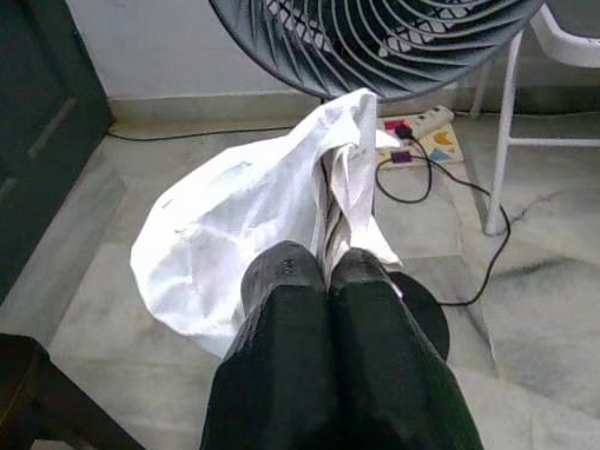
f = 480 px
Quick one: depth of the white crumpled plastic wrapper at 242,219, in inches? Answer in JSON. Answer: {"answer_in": 4.5}
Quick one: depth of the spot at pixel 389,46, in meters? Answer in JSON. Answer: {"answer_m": 0.364}
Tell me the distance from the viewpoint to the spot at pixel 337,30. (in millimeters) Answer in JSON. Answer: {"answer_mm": 358}
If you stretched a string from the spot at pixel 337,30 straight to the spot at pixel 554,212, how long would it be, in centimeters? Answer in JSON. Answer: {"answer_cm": 77.2}
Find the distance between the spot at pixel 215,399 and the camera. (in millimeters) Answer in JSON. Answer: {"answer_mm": 63}
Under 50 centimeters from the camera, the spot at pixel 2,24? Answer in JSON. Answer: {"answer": false}
